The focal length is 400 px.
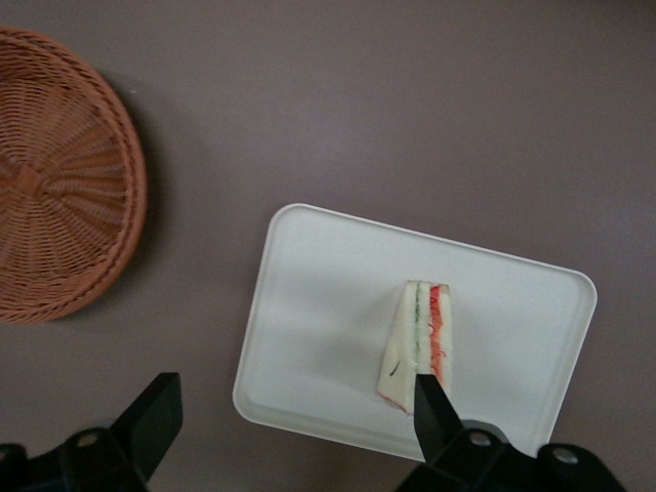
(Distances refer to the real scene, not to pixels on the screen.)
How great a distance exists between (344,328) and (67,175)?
0.349 m

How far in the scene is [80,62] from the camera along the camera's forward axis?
1.232ft

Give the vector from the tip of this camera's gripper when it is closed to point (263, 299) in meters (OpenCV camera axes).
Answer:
(-0.064, 0.003, 0.292)

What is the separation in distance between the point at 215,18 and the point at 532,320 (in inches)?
19.00

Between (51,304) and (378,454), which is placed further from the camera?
(378,454)

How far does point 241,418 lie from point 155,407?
1.266 ft

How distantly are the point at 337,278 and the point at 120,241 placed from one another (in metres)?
0.228

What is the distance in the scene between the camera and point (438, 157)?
43.5 centimetres

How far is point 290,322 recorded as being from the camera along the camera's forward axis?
1.505 ft

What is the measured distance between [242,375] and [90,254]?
0.710 ft

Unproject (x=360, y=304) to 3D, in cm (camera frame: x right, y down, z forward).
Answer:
(3.4, 6.1, 45.5)

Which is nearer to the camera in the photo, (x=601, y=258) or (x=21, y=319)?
(x=21, y=319)

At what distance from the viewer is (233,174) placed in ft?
1.447

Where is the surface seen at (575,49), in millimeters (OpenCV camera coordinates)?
(259, -213, 418)

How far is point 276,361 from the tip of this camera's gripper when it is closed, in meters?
0.315

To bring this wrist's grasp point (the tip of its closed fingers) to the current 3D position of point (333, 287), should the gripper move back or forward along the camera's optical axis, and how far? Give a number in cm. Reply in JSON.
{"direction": "forward", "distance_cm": 29.0}

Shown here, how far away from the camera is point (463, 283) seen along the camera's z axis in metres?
0.450

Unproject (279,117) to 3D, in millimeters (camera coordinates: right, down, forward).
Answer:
(-56, -146, 433)

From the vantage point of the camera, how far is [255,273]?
1.493 ft

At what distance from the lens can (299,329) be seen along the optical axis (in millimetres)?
460

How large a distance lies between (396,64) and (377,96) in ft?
0.128

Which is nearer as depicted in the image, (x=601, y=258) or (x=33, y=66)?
(x=33, y=66)

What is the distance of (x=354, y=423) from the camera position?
473 millimetres

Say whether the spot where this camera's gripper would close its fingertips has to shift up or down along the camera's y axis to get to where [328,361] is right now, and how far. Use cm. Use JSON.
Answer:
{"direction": "down", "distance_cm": 7.6}

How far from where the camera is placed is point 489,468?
0.093 meters
